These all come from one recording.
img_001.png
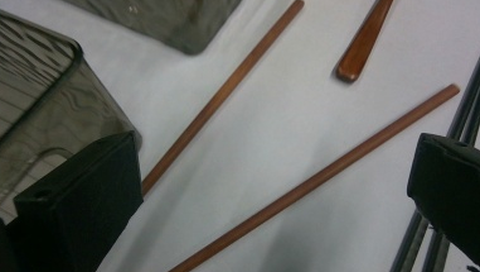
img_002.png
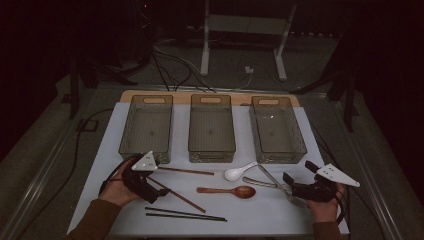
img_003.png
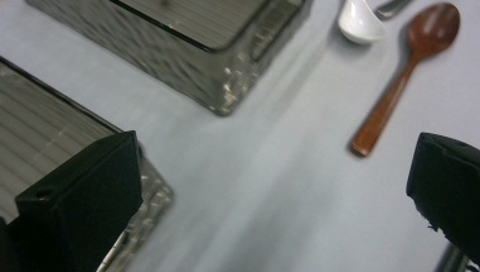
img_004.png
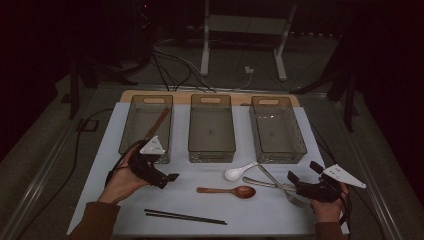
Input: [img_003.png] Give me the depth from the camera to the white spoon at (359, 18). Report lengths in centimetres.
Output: The camera is 25.5 cm from the white spoon at (359, 18).
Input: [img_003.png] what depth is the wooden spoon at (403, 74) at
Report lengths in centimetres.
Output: About 22.8 cm from the camera.
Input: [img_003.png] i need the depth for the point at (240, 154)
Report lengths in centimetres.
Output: Roughly 20.8 cm.
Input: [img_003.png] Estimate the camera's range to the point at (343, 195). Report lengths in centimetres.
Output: I'd say 19.3 cm.
